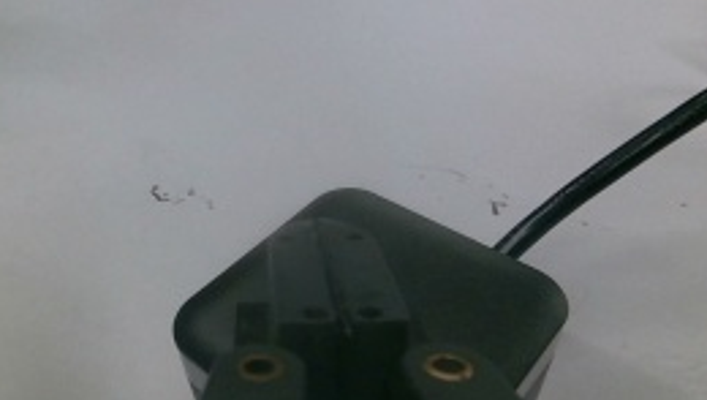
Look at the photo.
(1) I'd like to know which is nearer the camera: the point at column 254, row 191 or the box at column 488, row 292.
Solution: box at column 488, row 292
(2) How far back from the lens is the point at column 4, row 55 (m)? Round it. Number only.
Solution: 0.33
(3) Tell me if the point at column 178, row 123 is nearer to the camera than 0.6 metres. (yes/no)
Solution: yes
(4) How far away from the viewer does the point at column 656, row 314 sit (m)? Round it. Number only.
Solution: 0.19
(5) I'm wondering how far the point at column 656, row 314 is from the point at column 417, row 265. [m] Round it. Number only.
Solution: 0.11
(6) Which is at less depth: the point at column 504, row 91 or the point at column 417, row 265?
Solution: point at column 417, row 265
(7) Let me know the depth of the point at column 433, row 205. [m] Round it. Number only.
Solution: 0.23
